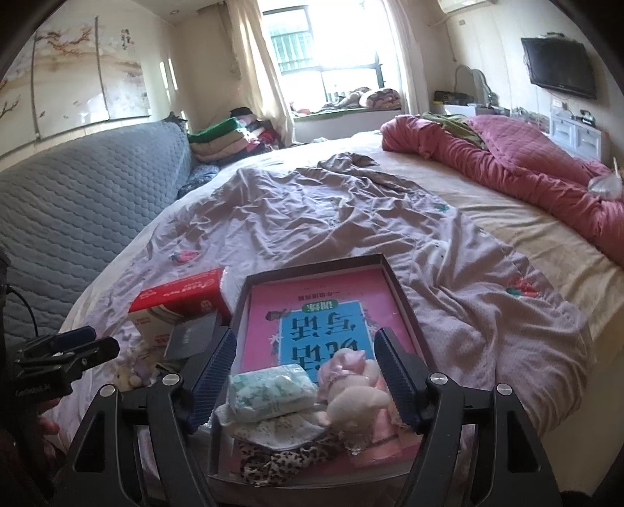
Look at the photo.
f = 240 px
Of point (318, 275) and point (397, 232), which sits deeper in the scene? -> point (397, 232)
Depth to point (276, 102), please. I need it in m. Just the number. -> 2.16
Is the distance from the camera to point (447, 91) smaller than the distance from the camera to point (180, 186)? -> no
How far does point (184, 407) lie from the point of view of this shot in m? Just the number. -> 0.06
